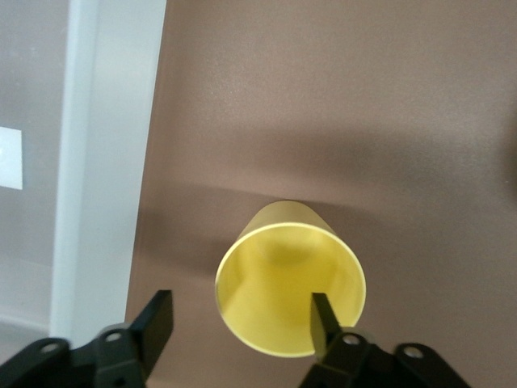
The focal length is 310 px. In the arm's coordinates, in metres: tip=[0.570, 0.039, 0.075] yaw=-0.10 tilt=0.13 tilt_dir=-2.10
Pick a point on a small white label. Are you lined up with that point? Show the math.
Small white label: at (11, 175)
Spot straight below the gripper: (248, 279)
Error right in the picture ≈ -0.184 m
Error up in the picture ≈ 0.066 m
Picture right, in the arm's axes = (cos(yaw), sin(yaw)) = (cos(-0.10), sin(-0.10)) = (0.995, -0.100)
Picture up, in the arm's axes = (-sin(yaw), cos(yaw)) = (0.100, 0.995)
Move = error right × picture right + error up × picture up = -0.184 × (0.995, -0.100) + 0.066 × (0.100, 0.995) = (-0.176, 0.084) m
Goal = tip + move = (0.570, 0.039) + (-0.176, 0.084) = (0.394, 0.123) m
Distance to move = √((-0.176)² + 0.084²) = 0.195 m
Lined up (within 0.02 m)? 0.195 ≥ 0.02, so no
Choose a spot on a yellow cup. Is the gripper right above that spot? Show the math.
Yellow cup: at (287, 256)
Spot straight below the gripper: (248, 279)
Error right in the picture ≈ 0.027 m
Error up in the picture ≈ 0.001 m
Picture right, in the arm's axes = (cos(yaw), sin(yaw)) = (cos(-0.10), sin(-0.10)) = (0.995, -0.100)
Picture up, in the arm's axes = (-sin(yaw), cos(yaw)) = (0.100, 0.995)
Move = error right × picture right + error up × picture up = 0.027 × (0.995, -0.100) + 0.001 × (0.100, 0.995) = (0.027, -0.002) m
Goal = tip + move = (0.570, 0.039) + (0.027, -0.002) = (0.597, 0.037) m
Distance to move = √(0.027² + (-0.002)²) = 0.027 m
Lined up (within 0.02 m)? 0.027 ≥ 0.02, so no
